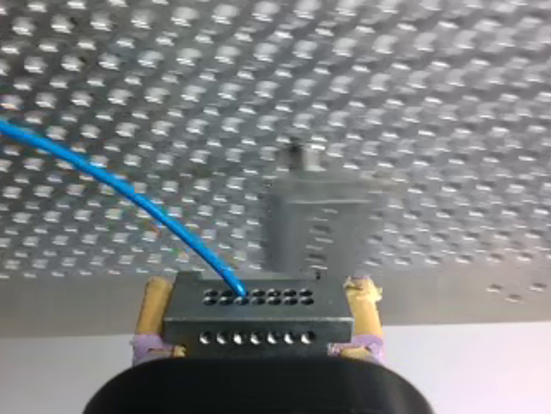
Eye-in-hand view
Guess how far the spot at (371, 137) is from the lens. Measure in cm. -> 30.3 centimeters
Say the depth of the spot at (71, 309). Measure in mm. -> 382 millimeters
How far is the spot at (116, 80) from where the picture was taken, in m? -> 0.278 meters
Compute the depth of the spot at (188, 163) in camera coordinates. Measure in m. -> 0.311 meters
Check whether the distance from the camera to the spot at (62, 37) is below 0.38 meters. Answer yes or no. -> yes
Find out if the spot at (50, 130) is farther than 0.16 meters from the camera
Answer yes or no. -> yes
